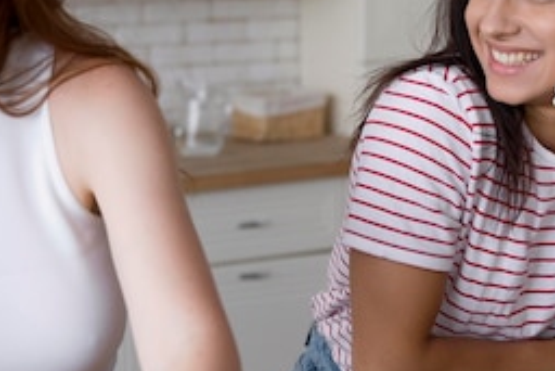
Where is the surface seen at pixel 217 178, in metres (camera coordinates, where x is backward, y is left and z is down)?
(-3.95, 0.16, -0.02)

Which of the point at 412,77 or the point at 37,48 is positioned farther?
the point at 412,77

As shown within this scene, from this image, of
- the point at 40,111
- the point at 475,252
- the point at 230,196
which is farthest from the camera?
the point at 230,196

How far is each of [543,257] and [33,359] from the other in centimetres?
78

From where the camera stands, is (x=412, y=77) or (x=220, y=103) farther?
(x=220, y=103)

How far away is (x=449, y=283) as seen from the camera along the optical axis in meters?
2.16

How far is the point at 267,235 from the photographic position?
4.10 m

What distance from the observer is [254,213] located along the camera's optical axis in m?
4.07

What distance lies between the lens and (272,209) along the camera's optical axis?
4098mm

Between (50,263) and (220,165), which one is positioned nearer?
(50,263)

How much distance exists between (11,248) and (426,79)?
67 centimetres

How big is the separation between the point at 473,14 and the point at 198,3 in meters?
2.60

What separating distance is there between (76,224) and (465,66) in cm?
68

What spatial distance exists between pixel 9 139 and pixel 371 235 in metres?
0.53

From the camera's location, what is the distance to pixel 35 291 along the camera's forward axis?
1802 millimetres

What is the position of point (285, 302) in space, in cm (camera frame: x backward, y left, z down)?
(-415, -2, 32)

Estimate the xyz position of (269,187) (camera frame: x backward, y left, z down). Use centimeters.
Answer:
(-408, 2, 1)

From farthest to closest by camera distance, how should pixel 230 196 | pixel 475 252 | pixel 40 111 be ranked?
pixel 230 196, pixel 475 252, pixel 40 111

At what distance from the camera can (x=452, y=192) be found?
208cm

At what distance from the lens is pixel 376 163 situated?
2103mm

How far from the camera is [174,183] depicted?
5.44ft

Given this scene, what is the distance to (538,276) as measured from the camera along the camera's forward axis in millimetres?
2197

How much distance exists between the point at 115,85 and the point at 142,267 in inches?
11.1
